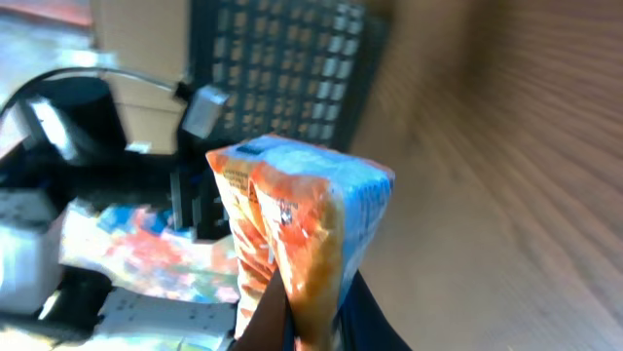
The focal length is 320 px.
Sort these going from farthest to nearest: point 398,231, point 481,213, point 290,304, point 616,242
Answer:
point 398,231, point 481,213, point 616,242, point 290,304

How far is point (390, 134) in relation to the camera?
41.4 centimetres

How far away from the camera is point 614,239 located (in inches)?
5.87

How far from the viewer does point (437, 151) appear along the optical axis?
30.3cm

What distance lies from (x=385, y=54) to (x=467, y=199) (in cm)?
29.3

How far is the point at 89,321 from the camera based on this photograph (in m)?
0.431

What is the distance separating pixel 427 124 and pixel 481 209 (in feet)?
0.394

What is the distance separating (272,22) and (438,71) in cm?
24.7

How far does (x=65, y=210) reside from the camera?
0.306m

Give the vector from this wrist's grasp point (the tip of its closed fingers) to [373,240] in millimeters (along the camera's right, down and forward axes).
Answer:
(86, 53, 325)

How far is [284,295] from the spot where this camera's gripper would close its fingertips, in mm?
25

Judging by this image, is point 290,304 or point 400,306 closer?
point 290,304

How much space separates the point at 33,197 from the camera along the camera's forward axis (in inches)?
10.72

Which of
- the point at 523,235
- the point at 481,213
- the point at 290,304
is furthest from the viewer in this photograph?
the point at 481,213

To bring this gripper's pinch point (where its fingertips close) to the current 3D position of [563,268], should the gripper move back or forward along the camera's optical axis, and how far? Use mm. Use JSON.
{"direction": "forward", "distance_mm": 76}

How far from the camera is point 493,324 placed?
211mm

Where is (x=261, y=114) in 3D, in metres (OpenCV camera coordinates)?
(-0.075, -0.095, 0.503)

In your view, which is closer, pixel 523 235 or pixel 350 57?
pixel 523 235

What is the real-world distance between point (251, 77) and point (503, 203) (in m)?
0.377

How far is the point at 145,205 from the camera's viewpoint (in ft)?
0.990

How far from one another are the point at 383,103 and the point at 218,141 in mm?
242

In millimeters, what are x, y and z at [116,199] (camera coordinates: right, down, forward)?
(-181, 24, 295)

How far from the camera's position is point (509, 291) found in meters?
0.202

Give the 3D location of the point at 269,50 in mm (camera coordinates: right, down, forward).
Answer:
(-58, -181, 461)

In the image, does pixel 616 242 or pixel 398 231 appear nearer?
pixel 616 242

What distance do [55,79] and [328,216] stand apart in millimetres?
305

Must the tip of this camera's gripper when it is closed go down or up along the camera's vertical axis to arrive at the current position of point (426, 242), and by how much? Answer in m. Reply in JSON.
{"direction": "down", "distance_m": 0.030}
